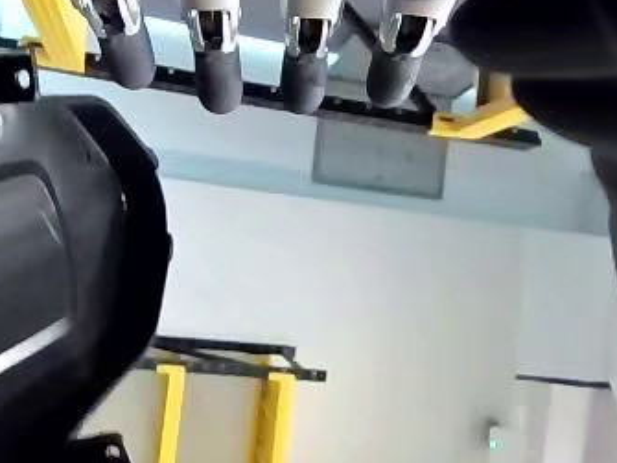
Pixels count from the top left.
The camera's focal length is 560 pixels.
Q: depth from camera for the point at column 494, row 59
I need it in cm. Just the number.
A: 7.7
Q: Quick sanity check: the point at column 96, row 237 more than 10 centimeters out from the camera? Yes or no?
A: yes
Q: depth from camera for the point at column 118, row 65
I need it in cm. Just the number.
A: 15.3
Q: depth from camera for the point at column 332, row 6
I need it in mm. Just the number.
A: 146
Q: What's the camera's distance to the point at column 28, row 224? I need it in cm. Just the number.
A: 21.6
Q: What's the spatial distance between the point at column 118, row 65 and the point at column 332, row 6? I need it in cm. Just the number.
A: 6.1
